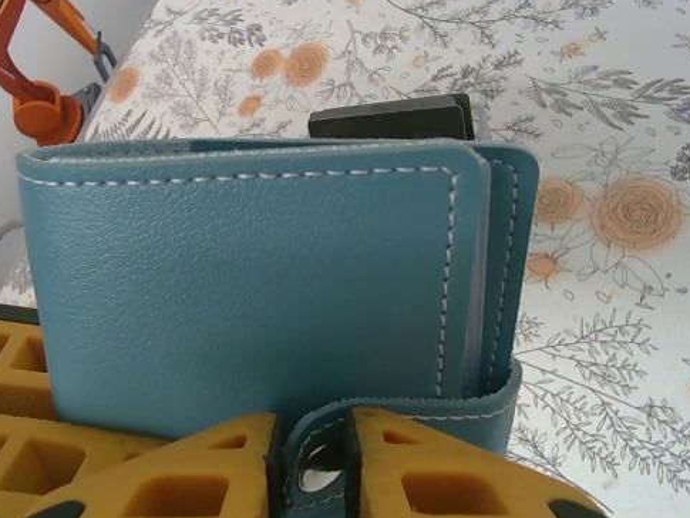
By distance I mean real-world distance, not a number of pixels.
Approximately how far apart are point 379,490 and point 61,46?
65.1cm

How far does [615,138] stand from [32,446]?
0.314 meters

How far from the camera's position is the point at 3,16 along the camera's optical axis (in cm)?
52.3

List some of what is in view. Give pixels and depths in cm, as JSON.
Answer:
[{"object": "card holder", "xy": [253, 279], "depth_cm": 8.0}]

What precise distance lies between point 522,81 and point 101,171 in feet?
1.061

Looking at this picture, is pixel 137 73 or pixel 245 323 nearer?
pixel 245 323

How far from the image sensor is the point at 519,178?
3.51 inches

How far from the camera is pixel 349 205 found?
0.075 meters

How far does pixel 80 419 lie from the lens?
95 mm

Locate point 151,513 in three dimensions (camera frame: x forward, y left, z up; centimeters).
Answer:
(7.0, 2.4, -3.2)

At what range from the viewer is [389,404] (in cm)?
8.8

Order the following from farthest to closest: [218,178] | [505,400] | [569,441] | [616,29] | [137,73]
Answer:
[137,73], [616,29], [569,441], [505,400], [218,178]

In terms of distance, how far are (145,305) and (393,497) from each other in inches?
1.73

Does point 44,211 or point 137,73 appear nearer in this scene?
point 44,211

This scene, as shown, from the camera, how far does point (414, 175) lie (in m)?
0.074

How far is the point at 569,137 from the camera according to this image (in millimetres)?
324

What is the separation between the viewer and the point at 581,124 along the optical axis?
323 mm

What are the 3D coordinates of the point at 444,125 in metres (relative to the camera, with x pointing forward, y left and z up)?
(0.287, -0.051, 0.068)
